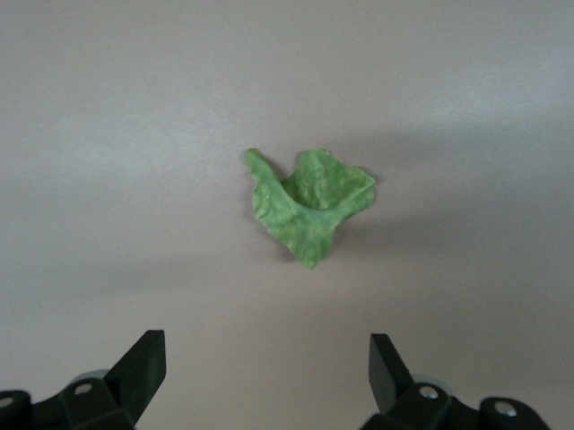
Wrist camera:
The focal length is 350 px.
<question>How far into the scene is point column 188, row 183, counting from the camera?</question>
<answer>About 34.3 centimetres from the camera.</answer>
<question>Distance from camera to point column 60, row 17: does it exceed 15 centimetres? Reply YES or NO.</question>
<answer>YES</answer>
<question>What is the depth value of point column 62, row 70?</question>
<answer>The depth is 32.3 centimetres.</answer>
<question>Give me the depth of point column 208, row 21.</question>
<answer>Somewhere near 31.3 centimetres.</answer>
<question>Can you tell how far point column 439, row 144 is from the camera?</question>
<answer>Roughly 33.1 centimetres.</answer>
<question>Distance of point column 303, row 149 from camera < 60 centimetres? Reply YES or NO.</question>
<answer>YES</answer>
